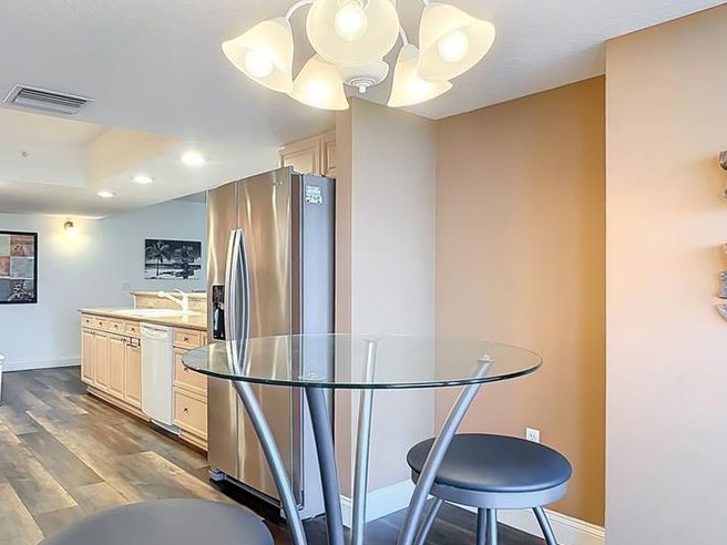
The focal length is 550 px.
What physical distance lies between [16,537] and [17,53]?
2.20 m

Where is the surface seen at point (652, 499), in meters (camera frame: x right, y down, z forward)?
(1.05, 0.83, 2.02)

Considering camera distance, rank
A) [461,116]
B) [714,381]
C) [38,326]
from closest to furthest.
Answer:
[714,381] < [461,116] < [38,326]

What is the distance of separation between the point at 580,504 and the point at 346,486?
3.81 ft

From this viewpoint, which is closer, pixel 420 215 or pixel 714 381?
pixel 714 381

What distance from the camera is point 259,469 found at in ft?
10.1

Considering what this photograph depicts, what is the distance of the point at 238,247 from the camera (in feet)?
10.5

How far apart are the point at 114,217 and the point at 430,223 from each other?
607 cm

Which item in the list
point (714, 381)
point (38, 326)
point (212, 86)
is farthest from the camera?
point (38, 326)

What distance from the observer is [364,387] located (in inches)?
44.6

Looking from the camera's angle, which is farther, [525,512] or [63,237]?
[63,237]

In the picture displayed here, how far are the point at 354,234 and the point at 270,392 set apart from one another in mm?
979

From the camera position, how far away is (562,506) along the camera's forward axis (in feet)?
8.69

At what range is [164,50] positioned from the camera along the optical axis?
2.17m

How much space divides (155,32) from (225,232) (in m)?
1.51

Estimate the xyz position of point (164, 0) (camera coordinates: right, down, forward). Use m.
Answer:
(-0.65, -0.89, 1.79)

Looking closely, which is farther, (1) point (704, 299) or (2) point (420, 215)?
(2) point (420, 215)

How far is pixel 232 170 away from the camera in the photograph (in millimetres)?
4724

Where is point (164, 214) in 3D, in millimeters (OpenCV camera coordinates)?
(-3006, -876, 8227)

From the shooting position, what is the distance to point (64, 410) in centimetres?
505

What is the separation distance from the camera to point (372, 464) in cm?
294

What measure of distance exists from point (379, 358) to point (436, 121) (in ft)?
6.78

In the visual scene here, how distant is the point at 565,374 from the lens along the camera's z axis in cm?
263
